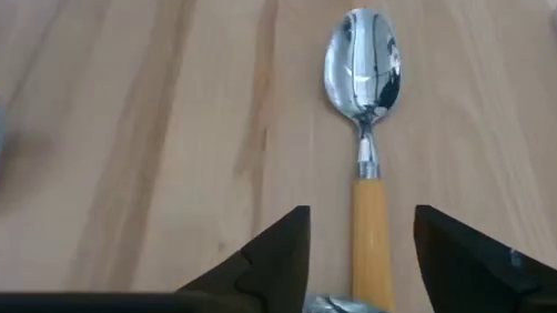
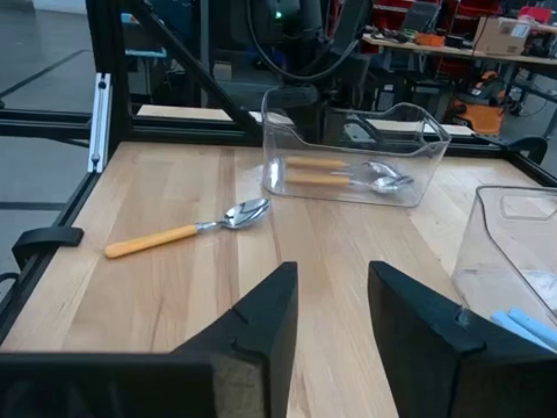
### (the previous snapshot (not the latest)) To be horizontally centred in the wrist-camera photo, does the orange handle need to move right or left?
Left.

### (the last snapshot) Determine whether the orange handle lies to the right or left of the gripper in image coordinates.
Left.

